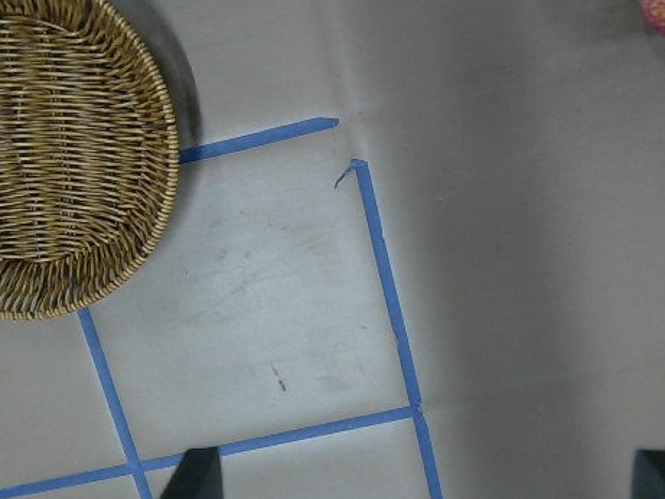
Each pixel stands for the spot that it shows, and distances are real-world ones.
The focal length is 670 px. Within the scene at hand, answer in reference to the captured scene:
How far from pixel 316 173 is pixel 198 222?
0.316ft

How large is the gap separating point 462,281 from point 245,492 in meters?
0.248

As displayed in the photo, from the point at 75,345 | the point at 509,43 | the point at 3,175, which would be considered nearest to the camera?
the point at 509,43

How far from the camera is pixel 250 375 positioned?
1.732 ft

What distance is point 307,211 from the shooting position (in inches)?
19.58

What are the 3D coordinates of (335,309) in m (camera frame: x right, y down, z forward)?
(0.002, 0.046, 0.513)

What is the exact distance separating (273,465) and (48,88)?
0.333m

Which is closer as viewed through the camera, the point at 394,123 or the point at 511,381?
the point at 394,123

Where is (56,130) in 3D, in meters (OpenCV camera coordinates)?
(-0.198, -0.086, 0.487)

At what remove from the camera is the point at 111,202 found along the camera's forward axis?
19.59 inches

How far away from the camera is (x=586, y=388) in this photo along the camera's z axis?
51.6cm

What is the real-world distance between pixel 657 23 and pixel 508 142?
0.121 m

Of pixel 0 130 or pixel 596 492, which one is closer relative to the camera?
pixel 0 130

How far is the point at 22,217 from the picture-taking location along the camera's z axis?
0.505 m

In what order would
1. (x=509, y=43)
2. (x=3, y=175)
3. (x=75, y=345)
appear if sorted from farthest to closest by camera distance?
(x=75, y=345) → (x=3, y=175) → (x=509, y=43)

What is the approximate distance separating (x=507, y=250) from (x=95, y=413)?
1.143ft

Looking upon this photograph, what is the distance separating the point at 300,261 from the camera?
506 mm

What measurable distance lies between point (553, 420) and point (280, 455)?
22.0 centimetres

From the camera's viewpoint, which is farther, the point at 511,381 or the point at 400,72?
the point at 511,381

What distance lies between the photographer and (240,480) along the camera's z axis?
0.549 metres

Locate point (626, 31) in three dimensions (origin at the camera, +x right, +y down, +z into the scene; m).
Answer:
(0.206, -0.153, 0.458)

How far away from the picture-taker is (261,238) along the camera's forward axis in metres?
0.504

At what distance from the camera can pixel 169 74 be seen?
48.1 cm
